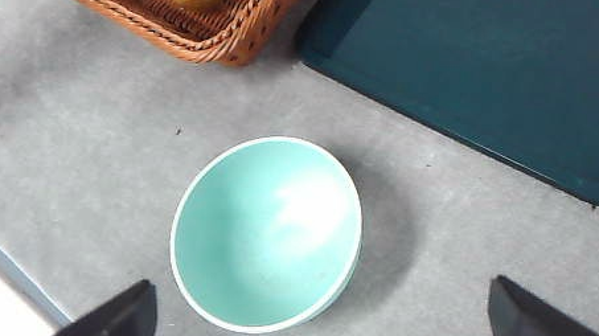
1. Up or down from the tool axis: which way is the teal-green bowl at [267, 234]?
Shift down.
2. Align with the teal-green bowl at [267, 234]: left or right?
Pretty sure it's left.
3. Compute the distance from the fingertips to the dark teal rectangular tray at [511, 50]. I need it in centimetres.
Close to 33.5 centimetres.
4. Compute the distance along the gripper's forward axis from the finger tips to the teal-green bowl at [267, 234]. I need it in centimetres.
Approx. 25.7 centimetres.
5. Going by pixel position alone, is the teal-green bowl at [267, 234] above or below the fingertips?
In the image, the teal-green bowl at [267, 234] is above the fingertips.
